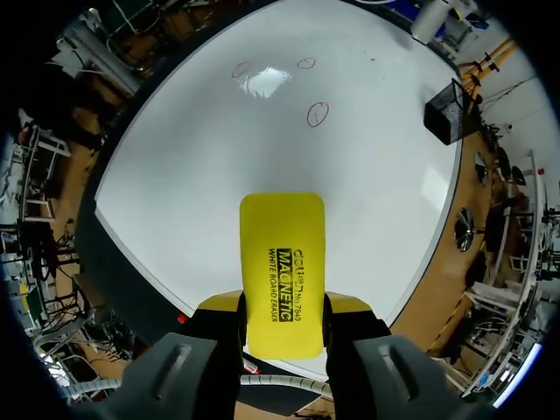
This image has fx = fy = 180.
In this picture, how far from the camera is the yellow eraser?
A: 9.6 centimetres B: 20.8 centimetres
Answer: A: 9.6 centimetres
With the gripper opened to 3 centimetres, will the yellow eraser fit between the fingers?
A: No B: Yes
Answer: A: No
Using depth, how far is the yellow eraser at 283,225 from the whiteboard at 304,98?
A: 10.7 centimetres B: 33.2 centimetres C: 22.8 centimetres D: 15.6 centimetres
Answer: C: 22.8 centimetres
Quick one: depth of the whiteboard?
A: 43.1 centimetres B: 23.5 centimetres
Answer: B: 23.5 centimetres
